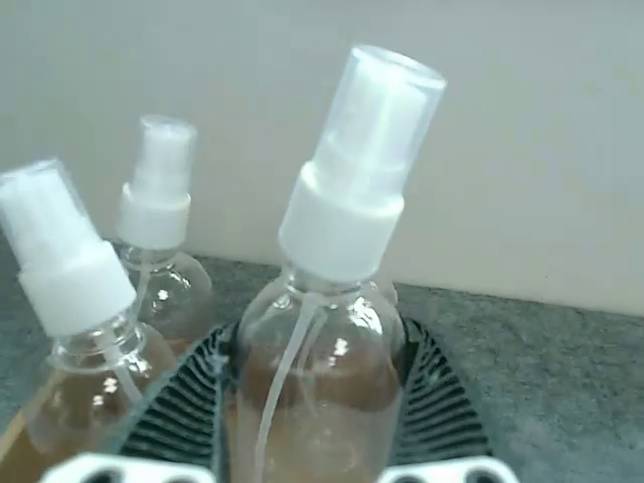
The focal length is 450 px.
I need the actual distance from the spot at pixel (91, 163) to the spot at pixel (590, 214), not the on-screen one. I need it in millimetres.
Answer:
About 357 millimetres.
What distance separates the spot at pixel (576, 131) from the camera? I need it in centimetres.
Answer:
About 28 centimetres.
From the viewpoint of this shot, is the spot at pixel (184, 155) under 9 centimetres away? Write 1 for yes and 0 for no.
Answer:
0
